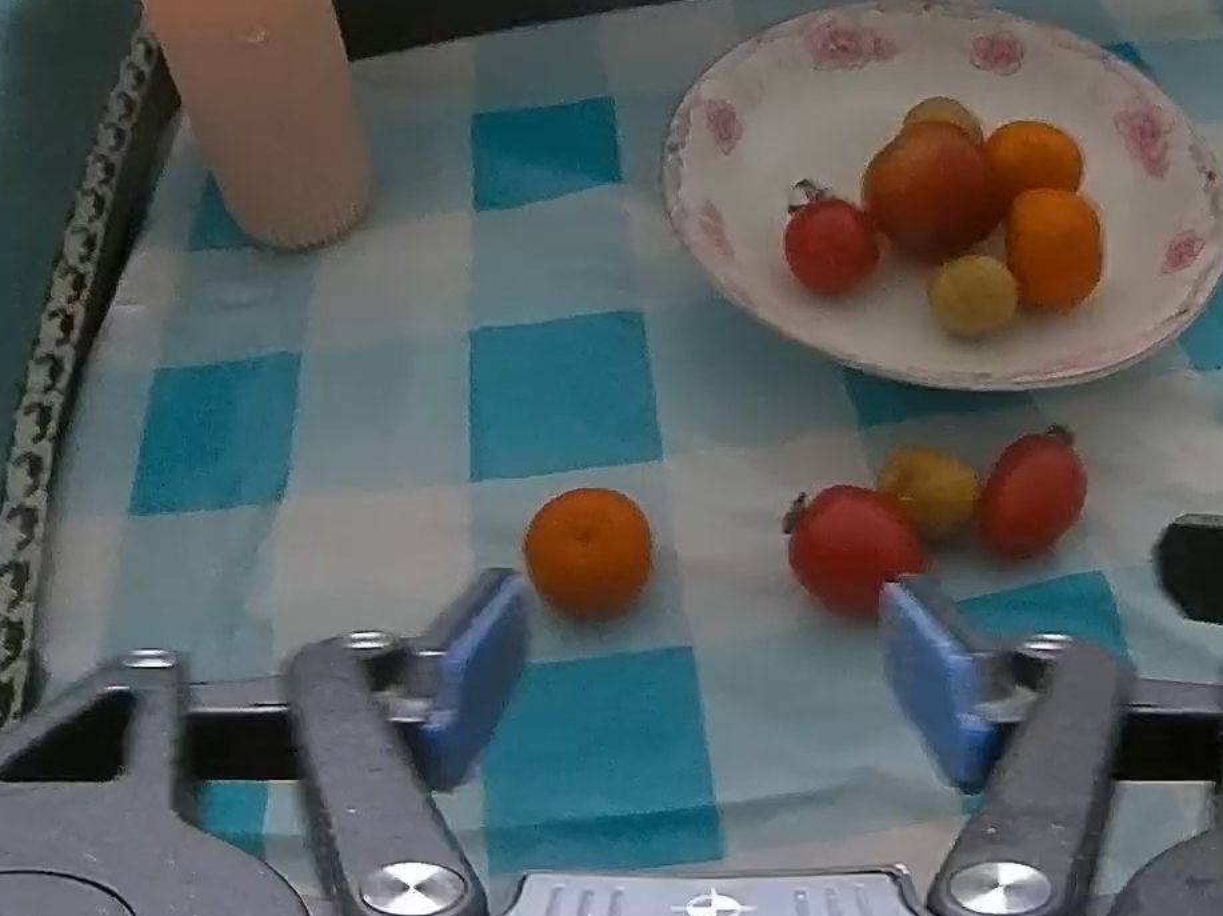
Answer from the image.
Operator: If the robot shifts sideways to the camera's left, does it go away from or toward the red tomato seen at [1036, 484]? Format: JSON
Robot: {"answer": "away from"}
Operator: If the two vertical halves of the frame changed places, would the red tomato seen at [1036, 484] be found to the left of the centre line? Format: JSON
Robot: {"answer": "yes"}
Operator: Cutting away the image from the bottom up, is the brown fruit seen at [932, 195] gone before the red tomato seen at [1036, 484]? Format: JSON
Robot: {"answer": "no"}
